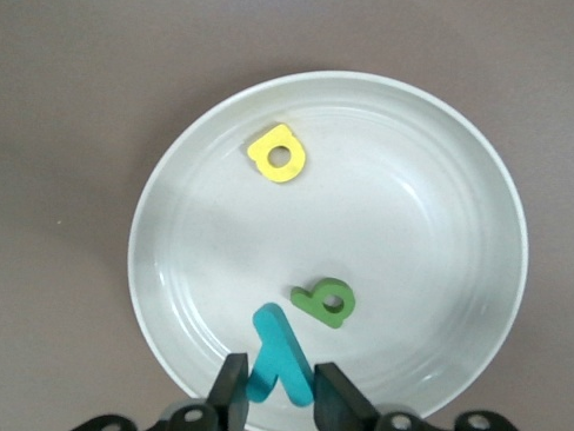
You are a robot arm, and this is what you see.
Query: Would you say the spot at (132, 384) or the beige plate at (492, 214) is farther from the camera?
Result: spot at (132, 384)
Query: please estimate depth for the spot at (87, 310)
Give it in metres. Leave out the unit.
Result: 0.263
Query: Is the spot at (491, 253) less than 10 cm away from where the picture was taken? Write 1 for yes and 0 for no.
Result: 0
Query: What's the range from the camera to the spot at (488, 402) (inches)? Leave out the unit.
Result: 10.7
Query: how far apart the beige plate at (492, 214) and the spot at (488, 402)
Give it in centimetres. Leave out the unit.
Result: 12.8
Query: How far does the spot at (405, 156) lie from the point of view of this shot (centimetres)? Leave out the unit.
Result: 22.6
